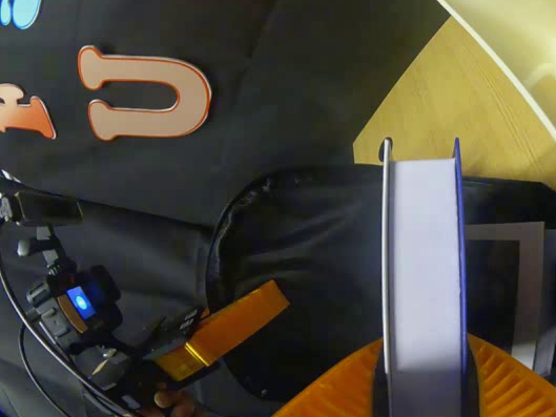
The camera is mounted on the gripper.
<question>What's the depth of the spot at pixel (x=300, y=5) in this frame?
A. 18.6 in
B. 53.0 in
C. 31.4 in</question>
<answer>A</answer>
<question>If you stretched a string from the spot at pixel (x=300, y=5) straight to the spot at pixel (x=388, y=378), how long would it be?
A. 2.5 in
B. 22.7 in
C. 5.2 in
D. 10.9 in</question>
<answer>B</answer>
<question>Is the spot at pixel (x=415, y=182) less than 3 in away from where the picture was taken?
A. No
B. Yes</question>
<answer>A</answer>
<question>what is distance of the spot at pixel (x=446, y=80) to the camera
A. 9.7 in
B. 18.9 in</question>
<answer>B</answer>
